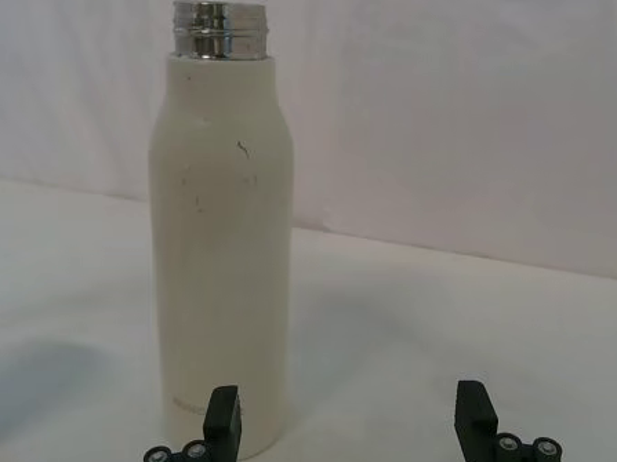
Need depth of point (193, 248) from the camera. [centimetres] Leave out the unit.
24.0

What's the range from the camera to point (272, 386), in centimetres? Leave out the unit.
28.5

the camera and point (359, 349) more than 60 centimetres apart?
No

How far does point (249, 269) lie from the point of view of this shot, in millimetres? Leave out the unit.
247

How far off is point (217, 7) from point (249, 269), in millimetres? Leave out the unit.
111

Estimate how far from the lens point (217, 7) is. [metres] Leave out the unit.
0.215

